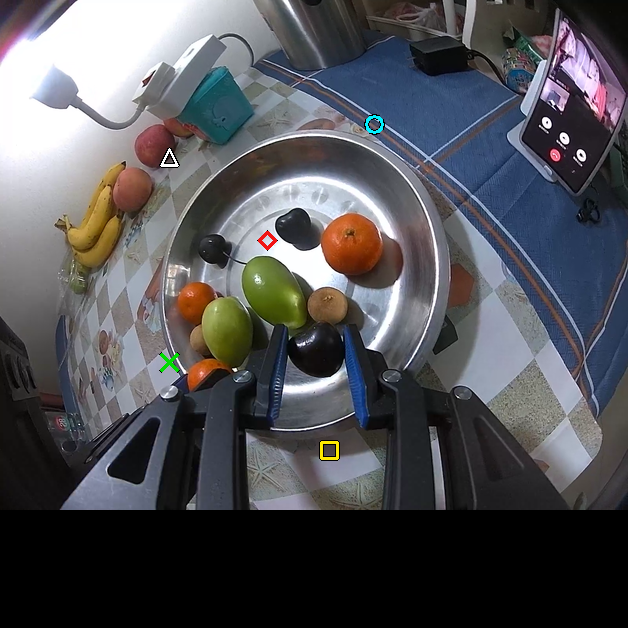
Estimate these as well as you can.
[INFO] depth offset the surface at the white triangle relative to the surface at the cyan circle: 12.3 cm
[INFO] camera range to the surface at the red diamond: 19.9 cm
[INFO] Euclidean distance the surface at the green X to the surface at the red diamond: 16.8 cm
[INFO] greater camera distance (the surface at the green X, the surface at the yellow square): the surface at the green X
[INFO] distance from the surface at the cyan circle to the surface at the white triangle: 32.4 cm
